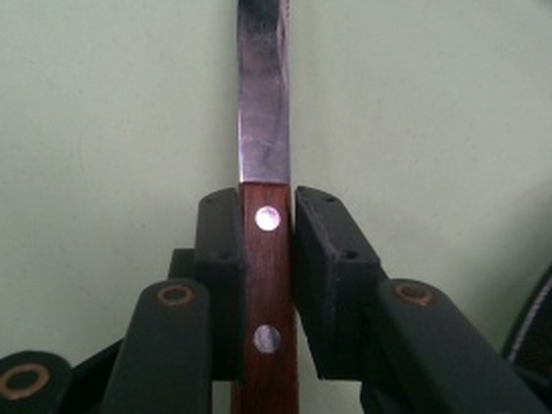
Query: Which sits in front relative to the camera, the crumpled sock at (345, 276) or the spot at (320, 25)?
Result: Not visible.
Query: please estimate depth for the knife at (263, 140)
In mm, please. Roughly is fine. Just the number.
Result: 101
